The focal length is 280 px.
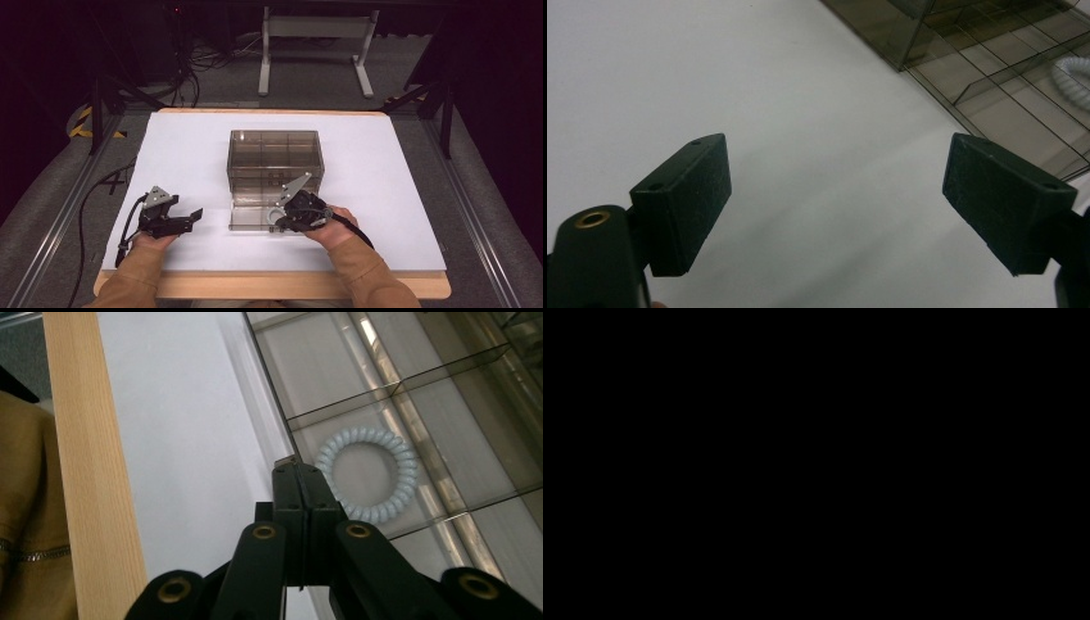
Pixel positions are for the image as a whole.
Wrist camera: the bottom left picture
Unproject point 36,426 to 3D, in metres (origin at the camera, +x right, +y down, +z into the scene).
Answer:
(-0.201, -0.033, 0.236)

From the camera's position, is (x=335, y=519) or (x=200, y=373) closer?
(x=335, y=519)

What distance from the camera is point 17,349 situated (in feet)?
3.154

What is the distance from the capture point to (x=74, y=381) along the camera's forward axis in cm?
20.4

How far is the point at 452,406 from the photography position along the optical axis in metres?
0.159

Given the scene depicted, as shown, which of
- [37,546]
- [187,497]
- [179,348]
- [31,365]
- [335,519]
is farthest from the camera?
[31,365]

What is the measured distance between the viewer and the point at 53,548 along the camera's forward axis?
0.206 metres

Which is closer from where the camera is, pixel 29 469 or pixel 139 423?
pixel 139 423

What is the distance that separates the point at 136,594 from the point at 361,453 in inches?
6.11

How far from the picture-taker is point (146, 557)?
0.151m

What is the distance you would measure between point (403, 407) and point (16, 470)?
27.3cm

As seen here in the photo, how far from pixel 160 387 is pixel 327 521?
148 millimetres

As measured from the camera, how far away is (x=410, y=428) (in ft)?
0.518

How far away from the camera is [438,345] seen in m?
0.167

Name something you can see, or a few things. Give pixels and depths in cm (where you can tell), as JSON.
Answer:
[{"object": "tray", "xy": [448, 428], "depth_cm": 15.6}, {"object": "coiled hair tie", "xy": [367, 472]}]

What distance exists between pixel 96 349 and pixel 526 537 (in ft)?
0.974

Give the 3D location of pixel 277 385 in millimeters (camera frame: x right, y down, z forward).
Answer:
(4, -49, 170)

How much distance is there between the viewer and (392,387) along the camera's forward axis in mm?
165
